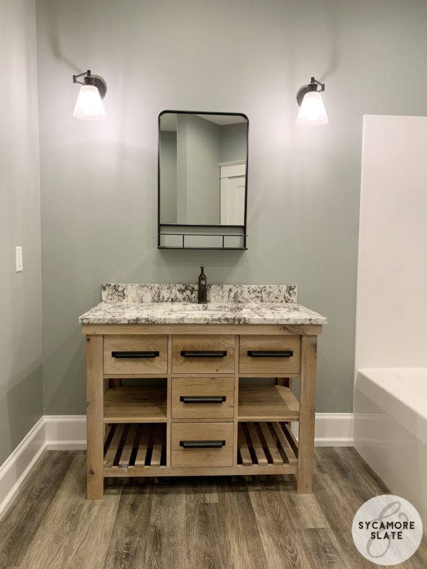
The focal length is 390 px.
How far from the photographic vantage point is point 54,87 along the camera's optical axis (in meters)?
2.21

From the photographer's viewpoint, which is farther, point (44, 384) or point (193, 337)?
point (44, 384)

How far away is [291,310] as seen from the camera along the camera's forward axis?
6.82 ft

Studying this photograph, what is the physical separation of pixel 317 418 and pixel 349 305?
718 mm

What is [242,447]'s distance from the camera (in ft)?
6.70

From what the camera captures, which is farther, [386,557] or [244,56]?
[244,56]

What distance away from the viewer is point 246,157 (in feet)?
7.43

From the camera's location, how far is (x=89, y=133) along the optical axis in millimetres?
2238

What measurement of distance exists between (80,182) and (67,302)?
0.70 meters

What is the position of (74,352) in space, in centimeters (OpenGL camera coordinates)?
(-82, -40, -232)

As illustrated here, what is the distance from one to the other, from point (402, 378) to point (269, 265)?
3.35 feet

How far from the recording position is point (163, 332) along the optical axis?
1.80 m

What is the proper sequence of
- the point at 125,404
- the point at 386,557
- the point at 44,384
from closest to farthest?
the point at 386,557 < the point at 125,404 < the point at 44,384

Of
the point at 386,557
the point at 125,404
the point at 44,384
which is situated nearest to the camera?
the point at 386,557

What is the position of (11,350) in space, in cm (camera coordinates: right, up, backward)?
(-97, -32, -189)

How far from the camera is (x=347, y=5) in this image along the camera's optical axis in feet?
7.45

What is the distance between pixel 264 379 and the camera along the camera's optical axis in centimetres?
238

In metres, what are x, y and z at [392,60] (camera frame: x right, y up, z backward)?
(1.06, 1.32, -2.32)

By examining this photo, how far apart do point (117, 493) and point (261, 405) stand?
82 centimetres

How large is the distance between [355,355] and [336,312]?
11.6 inches

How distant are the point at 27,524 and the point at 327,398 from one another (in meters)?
1.71

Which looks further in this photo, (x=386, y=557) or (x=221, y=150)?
(x=221, y=150)

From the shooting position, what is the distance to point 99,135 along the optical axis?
88.4 inches
